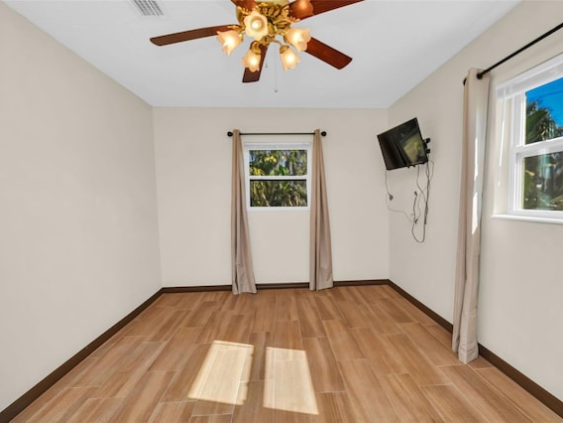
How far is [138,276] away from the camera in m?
3.04

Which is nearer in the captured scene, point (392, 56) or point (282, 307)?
point (392, 56)

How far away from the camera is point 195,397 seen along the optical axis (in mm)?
1678

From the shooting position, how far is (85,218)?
2278mm

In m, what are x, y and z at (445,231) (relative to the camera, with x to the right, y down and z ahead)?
(1.58, 0.20, 2.39)

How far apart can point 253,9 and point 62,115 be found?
178 cm

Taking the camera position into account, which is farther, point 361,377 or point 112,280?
point 112,280

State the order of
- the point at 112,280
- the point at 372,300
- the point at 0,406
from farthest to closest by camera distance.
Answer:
the point at 372,300 > the point at 112,280 > the point at 0,406

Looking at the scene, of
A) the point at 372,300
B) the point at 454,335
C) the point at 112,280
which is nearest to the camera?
the point at 454,335

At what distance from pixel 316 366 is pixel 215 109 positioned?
323 cm

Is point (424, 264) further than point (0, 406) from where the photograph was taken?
Yes

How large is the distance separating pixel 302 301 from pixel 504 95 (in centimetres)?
274

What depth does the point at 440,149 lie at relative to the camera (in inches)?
95.9

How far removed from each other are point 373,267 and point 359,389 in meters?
2.18

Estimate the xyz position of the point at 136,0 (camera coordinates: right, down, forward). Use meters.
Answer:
(-0.88, -1.28, 1.60)

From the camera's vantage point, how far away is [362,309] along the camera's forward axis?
2872 mm

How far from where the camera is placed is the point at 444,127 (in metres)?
2.36

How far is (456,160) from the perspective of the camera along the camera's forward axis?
2.23m

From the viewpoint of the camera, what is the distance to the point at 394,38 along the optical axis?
1.96m

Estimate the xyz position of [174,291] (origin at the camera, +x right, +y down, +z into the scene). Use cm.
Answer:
(-146, 111, 360)

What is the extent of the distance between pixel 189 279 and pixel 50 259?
1.85 meters

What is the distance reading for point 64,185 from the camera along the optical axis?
6.79 ft

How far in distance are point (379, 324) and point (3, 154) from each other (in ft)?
10.4
